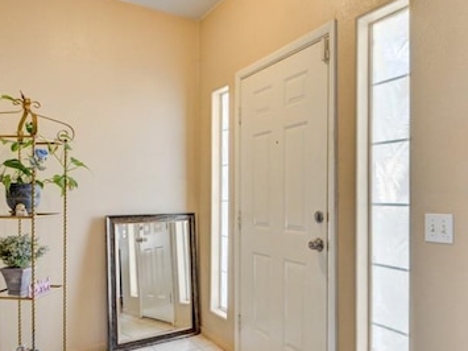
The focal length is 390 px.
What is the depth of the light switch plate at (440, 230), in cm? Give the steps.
Opposite edges: (439, 213), (439, 243)
Physical span ≈ 12.3 cm
Span in pixels = 243 - 213 = 30 px
Depth = focal length × physical span / span in pixels = 390 × 12.3 / 30 = 159.9 cm
